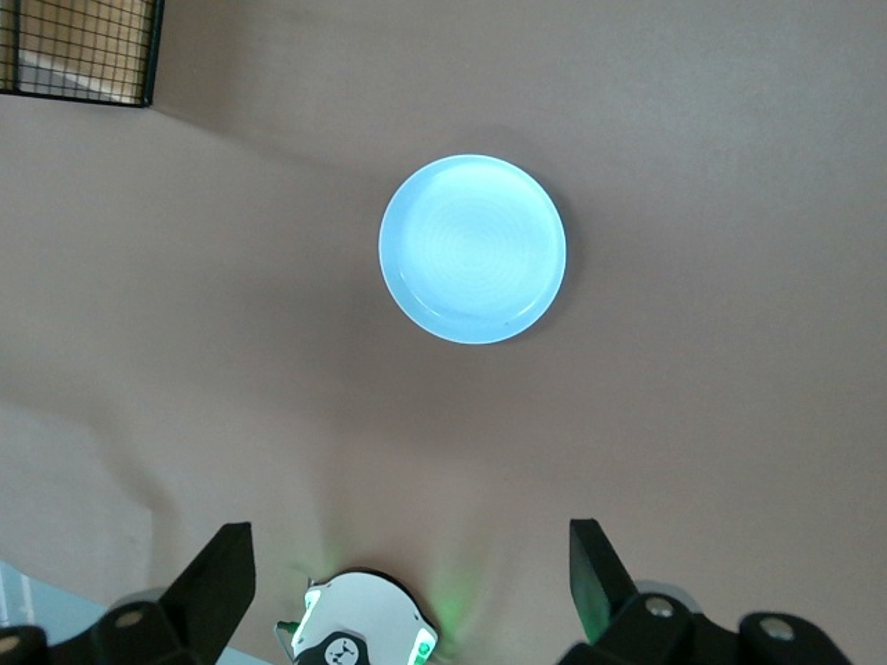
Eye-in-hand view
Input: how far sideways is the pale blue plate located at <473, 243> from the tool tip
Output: Roughly 0.040 m right for the pale blue plate located at <473, 243>.
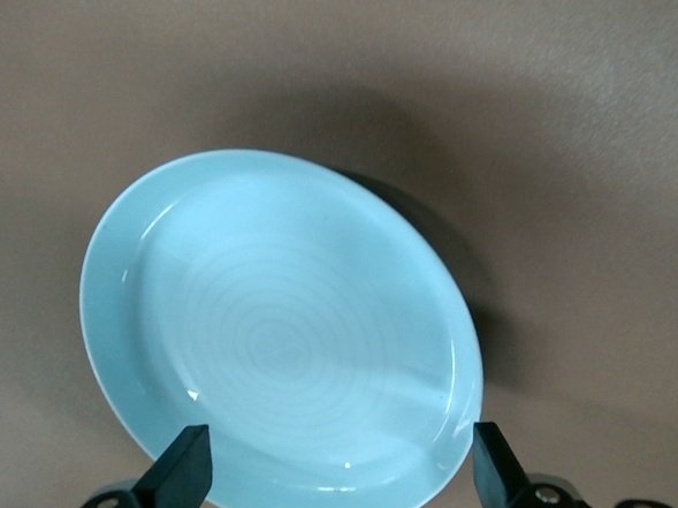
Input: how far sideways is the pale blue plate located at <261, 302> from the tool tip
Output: Roughly 0.037 m left for the pale blue plate located at <261, 302>.
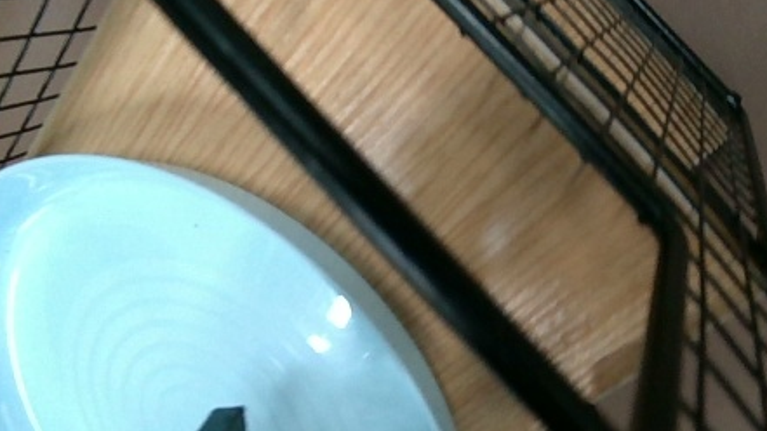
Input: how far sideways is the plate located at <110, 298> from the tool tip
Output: Roughly 0.087 m left for the plate located at <110, 298>.
